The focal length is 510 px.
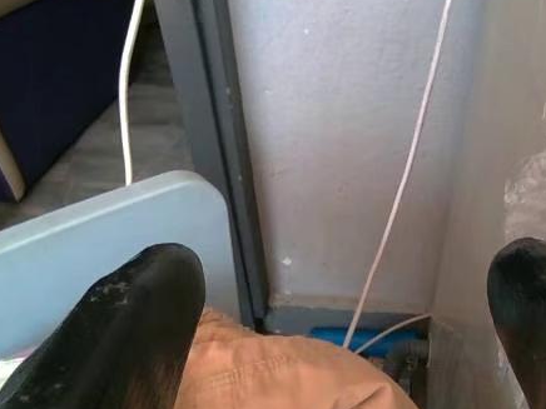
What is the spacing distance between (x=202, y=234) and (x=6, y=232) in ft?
0.463

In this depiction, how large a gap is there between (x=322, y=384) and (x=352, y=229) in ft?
2.226

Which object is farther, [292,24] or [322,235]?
[322,235]

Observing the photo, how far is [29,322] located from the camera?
1.246ft

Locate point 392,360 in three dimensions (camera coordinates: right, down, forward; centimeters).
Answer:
(21.1, 27.7, 86.4)

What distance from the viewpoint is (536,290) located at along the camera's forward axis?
0.257 feet

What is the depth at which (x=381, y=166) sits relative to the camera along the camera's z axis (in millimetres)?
822

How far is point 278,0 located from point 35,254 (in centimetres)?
48.8

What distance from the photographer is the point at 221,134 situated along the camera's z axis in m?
0.793

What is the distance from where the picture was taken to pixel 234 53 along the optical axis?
29.67 inches

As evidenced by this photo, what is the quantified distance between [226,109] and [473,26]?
35.8cm

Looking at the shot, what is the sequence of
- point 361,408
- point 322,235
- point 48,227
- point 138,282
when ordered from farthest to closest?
point 322,235
point 48,227
point 361,408
point 138,282

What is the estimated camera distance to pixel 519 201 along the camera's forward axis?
18.6 cm

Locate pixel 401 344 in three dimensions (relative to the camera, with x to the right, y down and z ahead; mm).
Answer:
(233, 255, 888)

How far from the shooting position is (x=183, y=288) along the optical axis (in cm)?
9.6

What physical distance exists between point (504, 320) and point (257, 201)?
0.827 m

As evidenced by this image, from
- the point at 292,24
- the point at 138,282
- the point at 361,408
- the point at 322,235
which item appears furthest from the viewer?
the point at 322,235

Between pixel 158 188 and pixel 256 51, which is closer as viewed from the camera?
pixel 158 188

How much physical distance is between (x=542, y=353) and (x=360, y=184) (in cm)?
78.4

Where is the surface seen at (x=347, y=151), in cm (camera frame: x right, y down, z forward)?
(12.1, -8.5, 82.0)

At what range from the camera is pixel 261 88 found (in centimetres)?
78.6

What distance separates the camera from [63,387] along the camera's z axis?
6.0 cm

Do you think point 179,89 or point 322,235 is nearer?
point 179,89
